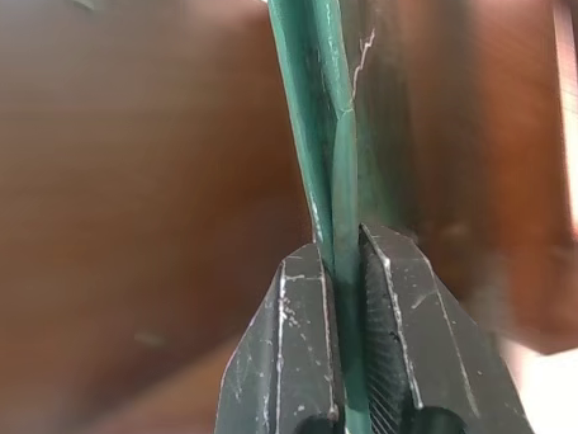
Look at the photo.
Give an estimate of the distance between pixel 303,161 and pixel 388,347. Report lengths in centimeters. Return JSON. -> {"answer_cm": 3.2}
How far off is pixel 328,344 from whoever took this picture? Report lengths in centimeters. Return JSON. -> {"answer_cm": 6.7}
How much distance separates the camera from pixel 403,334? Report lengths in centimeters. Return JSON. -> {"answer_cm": 6.7}
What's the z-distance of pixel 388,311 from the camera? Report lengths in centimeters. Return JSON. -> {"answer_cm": 7.2}
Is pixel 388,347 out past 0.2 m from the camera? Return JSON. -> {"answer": false}
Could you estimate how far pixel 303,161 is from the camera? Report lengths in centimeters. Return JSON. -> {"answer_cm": 8.3}
